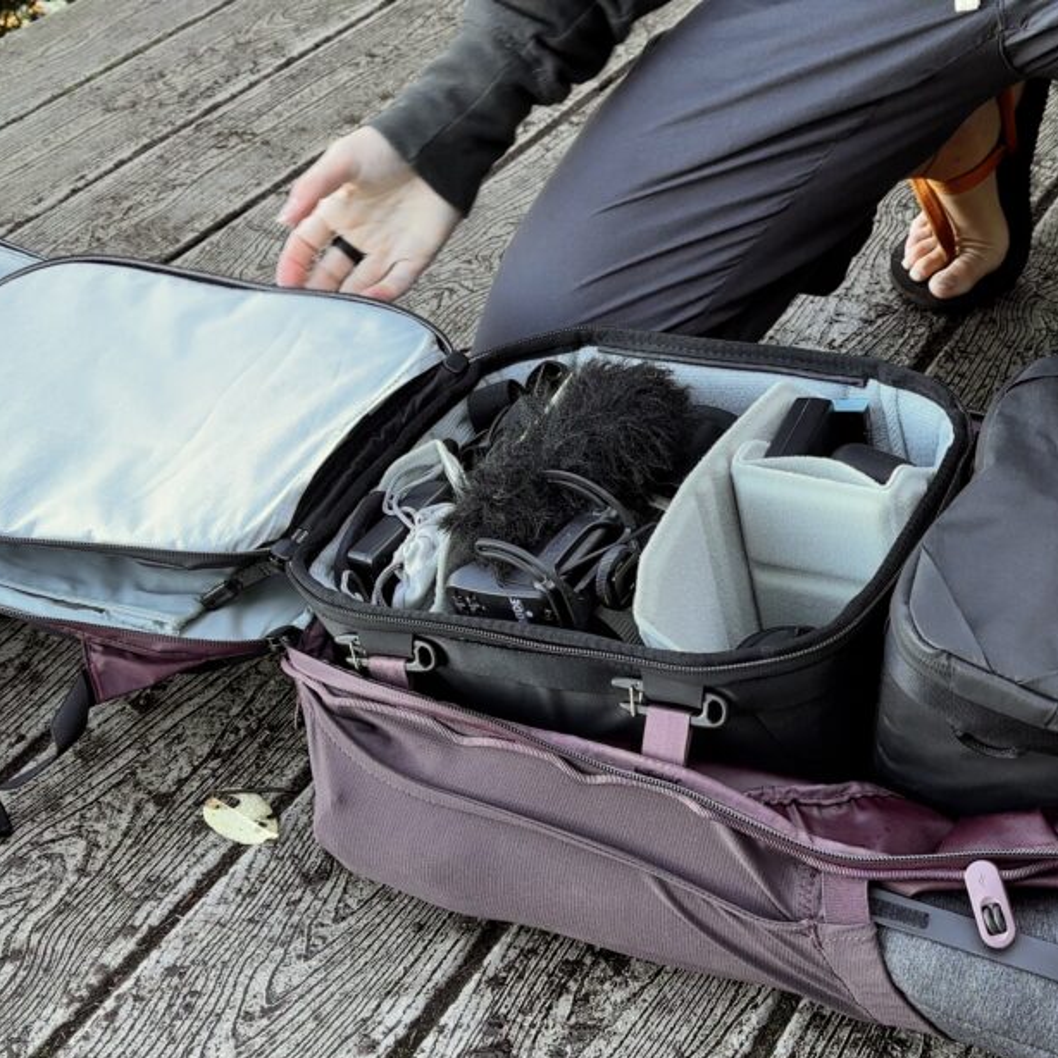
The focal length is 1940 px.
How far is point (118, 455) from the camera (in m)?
1.007
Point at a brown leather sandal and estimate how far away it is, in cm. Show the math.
Position in the image: (1008, 199)
Edges: (934, 311), (1043, 80)
Apparent span = √((1043 - 934)² + (311 - 80)²) = 255 px
Actual span ≈ 16.2 cm
Depth = focal length · actual span / apparent span = 1940 · 16.2 / 255 = 123.2 cm
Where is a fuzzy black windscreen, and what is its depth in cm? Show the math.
Position in the image: (579, 441)
Edges: (448, 528), (683, 386)
Apparent span = √((683 - 448)² + (528 - 386)²) = 275 px
Actual span ≈ 12.9 cm
Depth = focal length · actual span / apparent span = 1940 · 12.9 / 275 = 91.0 cm
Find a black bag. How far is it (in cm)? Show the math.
Position in the image: (638, 679)
Edges: (316, 605), (898, 574)
Apparent span = √((898 - 316)² + (605 - 574)²) = 583 px
Actual span ≈ 26.3 cm
Depth = focal length · actual span / apparent span = 1940 · 26.3 / 583 = 87.5 cm
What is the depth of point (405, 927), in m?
0.969
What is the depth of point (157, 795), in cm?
104.4
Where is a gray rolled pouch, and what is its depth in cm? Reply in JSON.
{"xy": [1045, 979], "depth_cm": 80.6}
